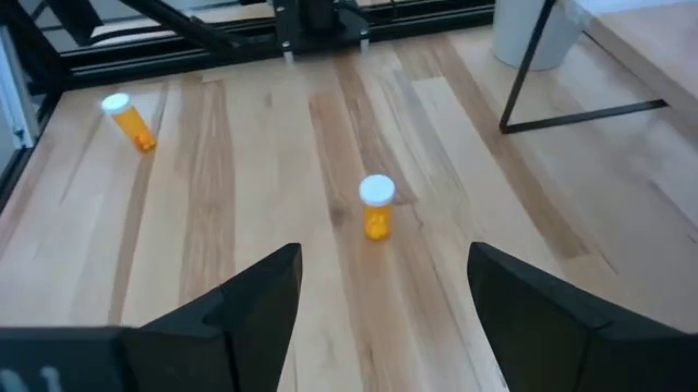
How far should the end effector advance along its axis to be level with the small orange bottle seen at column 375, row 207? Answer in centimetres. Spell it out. Sixteen centimetres.
